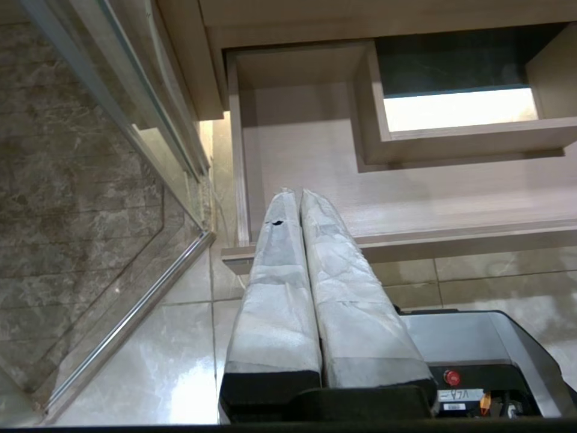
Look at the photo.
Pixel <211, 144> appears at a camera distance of 1056 mm.
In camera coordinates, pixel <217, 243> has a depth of 1014 mm.
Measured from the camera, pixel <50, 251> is 961 mm away.
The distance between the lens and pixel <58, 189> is 1011 mm.
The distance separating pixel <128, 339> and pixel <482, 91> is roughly 1026 mm.
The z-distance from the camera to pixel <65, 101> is 1082 mm.
